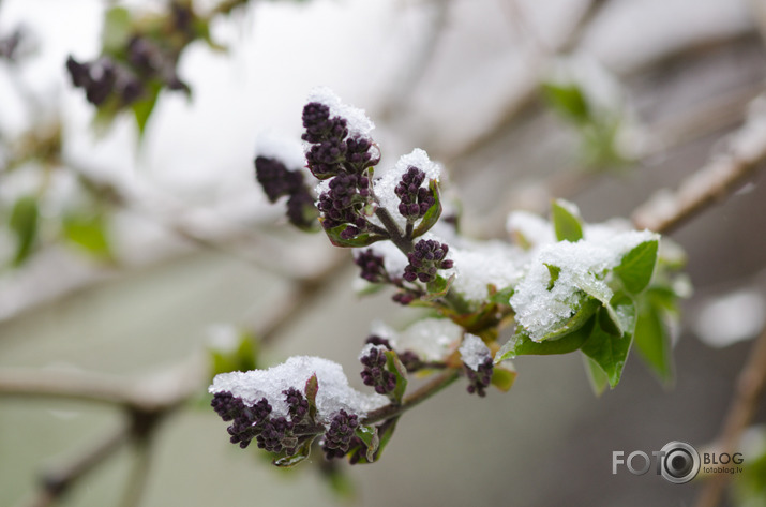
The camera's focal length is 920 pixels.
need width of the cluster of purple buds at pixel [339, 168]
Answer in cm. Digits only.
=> 1.5
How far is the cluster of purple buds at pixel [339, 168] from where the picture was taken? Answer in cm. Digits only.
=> 20.7
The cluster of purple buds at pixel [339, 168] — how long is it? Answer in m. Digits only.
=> 0.030
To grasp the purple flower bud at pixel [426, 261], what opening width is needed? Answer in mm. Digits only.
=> 9
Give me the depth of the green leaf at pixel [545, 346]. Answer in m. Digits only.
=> 0.227
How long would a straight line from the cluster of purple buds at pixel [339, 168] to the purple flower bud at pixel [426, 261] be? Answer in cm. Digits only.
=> 2.9
